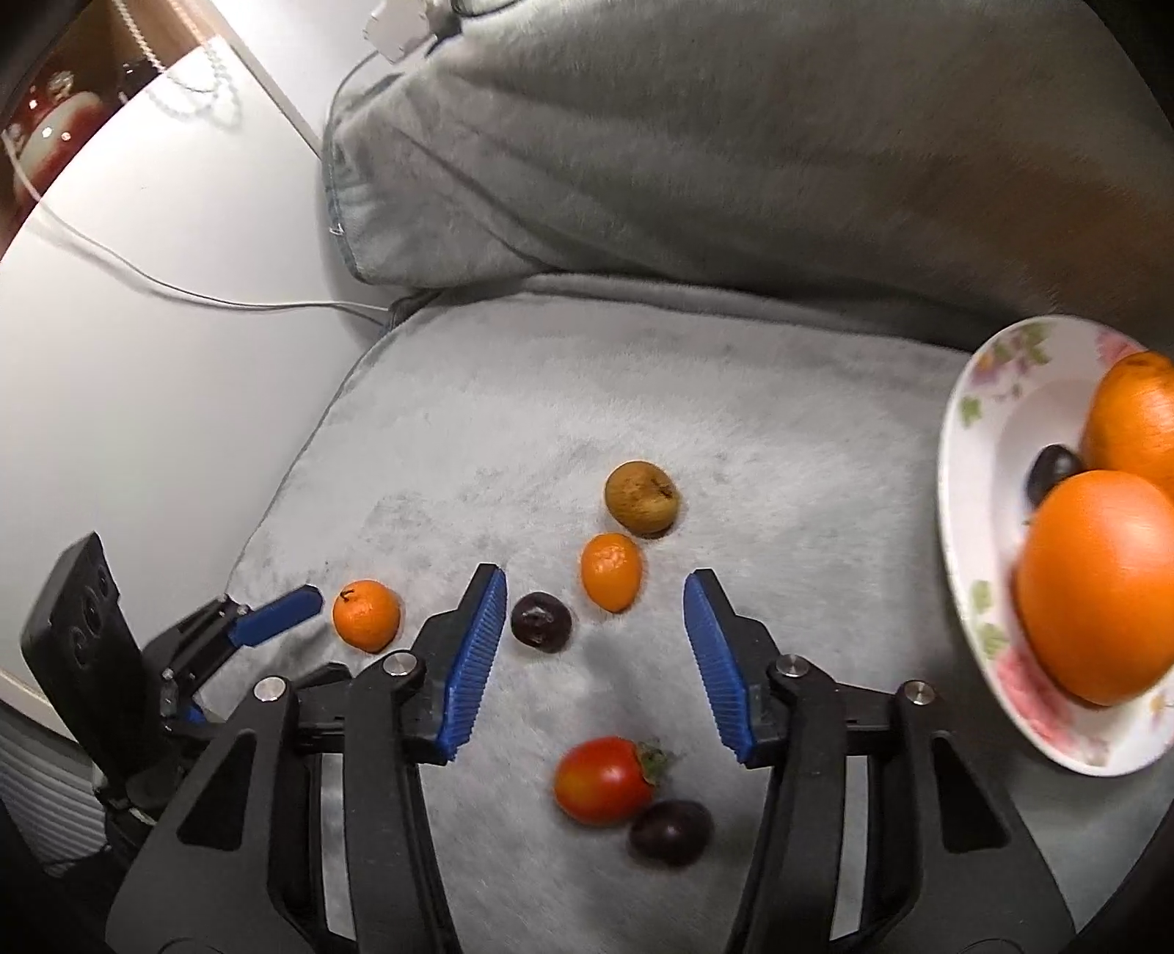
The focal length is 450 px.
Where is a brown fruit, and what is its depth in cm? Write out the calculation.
Location: (642, 498)
Opposite edges: (614, 470), (670, 525)
Span in pixels = √((670 - 614)² + (525 - 470)²) = 78 px
Real span ≈ 3.0 cm
Depth = focal length · real span / span in pixels = 450 · 3.0 / 78 = 17.3 cm
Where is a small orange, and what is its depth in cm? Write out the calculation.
Location: (609, 564)
Opposite edges: (611, 533), (611, 612)
Span in pixels = 612 - 533 = 79 px
Real span ≈ 3.0 cm
Depth = focal length · real span / span in pixels = 450 · 3.0 / 79 = 17.1 cm
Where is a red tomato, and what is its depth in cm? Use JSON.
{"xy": [605, 780], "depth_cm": 11.2}
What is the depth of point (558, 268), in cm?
28.8
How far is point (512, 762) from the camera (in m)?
0.145
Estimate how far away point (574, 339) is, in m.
0.263
